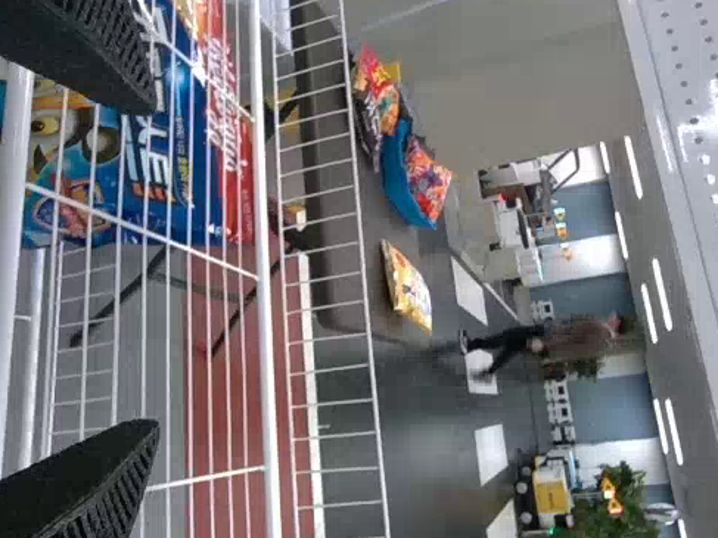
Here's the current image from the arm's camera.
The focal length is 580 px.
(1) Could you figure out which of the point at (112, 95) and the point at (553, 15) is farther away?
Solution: the point at (553, 15)
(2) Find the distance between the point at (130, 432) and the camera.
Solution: about 0.150m
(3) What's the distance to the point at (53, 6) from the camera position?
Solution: about 0.118m
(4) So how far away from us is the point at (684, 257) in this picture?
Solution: about 0.403m
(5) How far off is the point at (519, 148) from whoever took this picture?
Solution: about 2.127m
